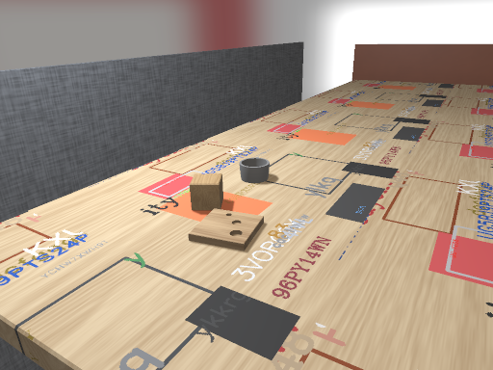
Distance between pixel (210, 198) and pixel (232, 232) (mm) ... 74 mm
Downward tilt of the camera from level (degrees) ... 23 degrees
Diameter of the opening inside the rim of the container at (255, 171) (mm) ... 39 mm
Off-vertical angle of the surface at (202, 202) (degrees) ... 0 degrees
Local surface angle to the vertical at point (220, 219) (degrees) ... 90 degrees
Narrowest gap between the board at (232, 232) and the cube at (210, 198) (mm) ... 10 mm
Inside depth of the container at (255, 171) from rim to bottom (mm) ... 20 mm
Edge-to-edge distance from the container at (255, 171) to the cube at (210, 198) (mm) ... 62 mm
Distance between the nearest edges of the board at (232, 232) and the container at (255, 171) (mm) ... 108 mm
